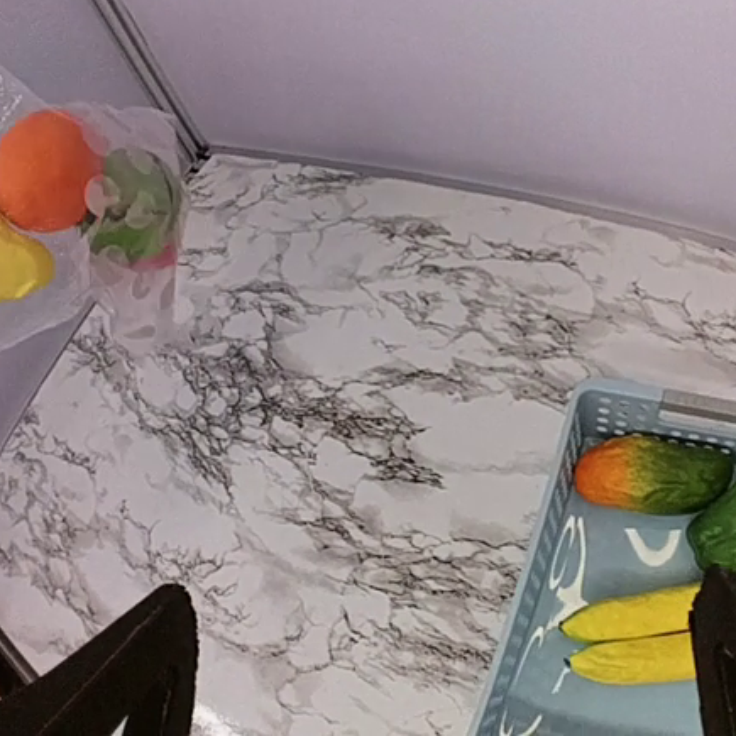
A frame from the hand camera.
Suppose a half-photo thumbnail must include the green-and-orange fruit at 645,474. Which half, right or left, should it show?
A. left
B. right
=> B
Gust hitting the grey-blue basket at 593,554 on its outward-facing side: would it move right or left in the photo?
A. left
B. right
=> A
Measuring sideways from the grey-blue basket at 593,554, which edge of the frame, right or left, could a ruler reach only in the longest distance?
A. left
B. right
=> A
